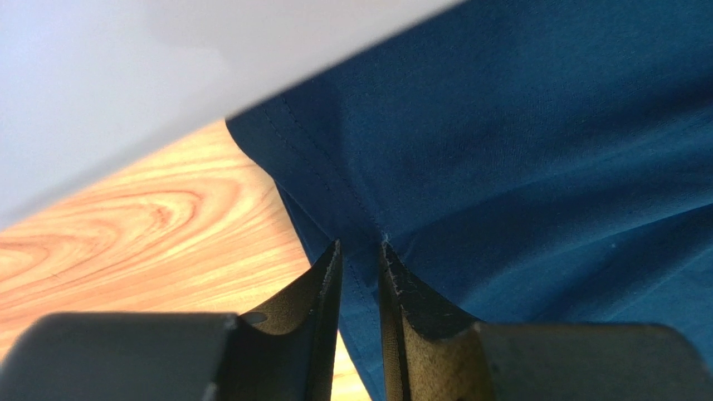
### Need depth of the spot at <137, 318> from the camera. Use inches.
Depth: 1.3 inches.

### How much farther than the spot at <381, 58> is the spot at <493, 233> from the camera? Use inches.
Close to 1.1 inches.

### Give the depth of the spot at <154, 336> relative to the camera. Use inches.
1.3 inches or so.

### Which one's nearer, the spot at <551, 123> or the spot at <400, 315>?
I'd say the spot at <400, 315>.

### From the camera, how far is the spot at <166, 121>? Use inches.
Estimated at 5.2 inches.

